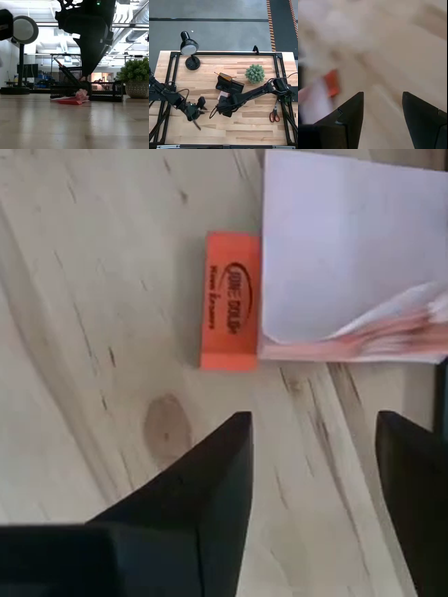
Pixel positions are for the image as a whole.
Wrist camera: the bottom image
| the orange eraser at pixel [230, 300] forward distance from tips along the approach axis | 54mm |
| fingertip centering move for the orange eraser at pixel [230, 300] | 28mm to the left / 19mm up |
